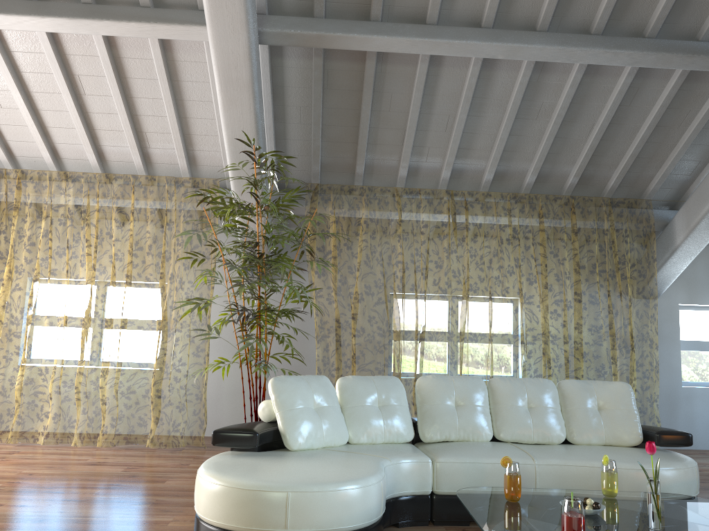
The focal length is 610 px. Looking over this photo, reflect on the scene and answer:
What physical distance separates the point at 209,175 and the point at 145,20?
6.30ft

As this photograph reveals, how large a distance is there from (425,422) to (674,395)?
4.32 m

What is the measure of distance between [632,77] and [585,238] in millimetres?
6569

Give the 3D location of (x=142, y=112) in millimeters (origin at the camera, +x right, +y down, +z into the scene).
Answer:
(-1890, -1370, 5485)

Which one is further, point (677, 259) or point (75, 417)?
point (75, 417)

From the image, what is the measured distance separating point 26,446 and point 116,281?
328 inches

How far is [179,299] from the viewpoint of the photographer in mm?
11893

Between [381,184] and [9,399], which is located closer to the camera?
[381,184]

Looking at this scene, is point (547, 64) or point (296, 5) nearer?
point (296, 5)

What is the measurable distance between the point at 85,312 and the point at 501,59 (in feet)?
57.9

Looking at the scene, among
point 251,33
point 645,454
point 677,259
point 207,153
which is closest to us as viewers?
point 645,454

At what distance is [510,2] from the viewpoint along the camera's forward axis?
4.58 metres

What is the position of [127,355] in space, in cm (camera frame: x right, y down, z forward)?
(-484, 191, 1308)

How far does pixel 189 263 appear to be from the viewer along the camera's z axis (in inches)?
470

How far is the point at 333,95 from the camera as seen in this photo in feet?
17.4

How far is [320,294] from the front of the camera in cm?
1230

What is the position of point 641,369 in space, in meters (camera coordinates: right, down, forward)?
(5.21, 1.89, 11.14)

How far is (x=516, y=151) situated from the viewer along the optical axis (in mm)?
5851

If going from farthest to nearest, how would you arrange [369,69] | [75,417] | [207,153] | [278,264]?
1. [75,417]
2. [207,153]
3. [369,69]
4. [278,264]

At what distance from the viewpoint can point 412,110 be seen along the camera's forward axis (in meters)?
5.36

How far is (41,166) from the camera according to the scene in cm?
607

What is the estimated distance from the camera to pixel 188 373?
12694 millimetres

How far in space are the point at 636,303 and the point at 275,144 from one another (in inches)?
330
